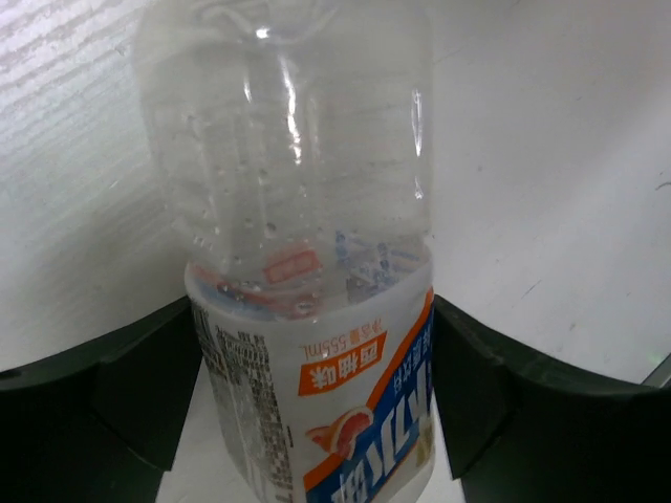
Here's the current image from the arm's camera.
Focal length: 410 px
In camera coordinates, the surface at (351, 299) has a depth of 9 centimetres.
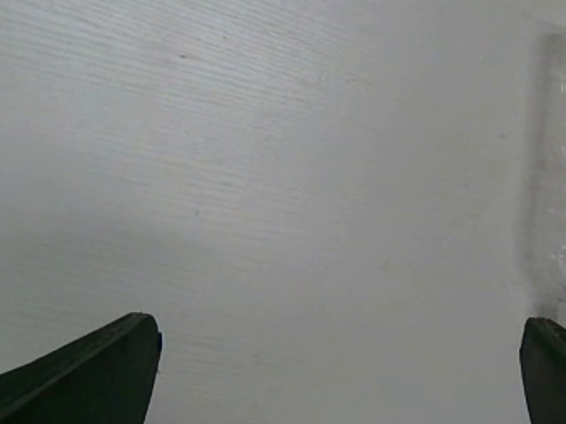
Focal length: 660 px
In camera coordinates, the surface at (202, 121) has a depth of 38 centimetres.
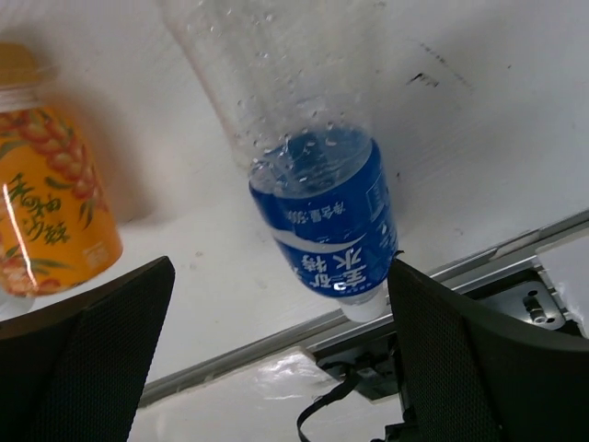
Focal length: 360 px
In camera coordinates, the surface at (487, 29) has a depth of 16 centimetres.
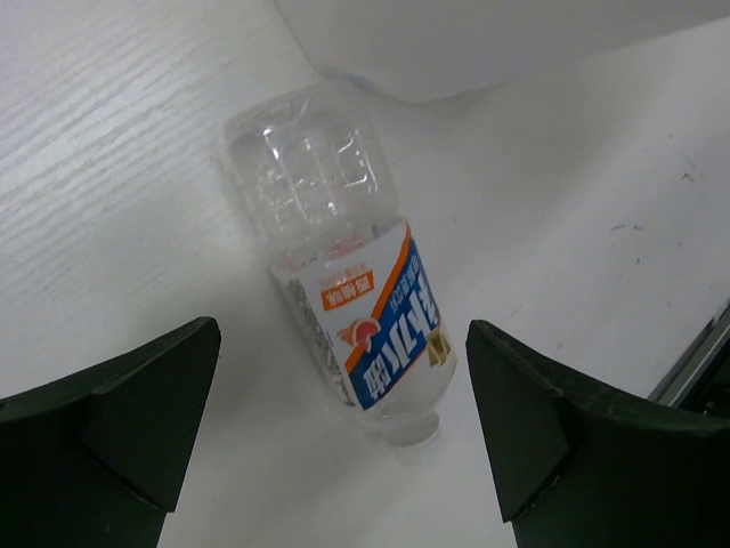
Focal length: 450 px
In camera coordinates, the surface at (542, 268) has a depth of 31 centimetres.
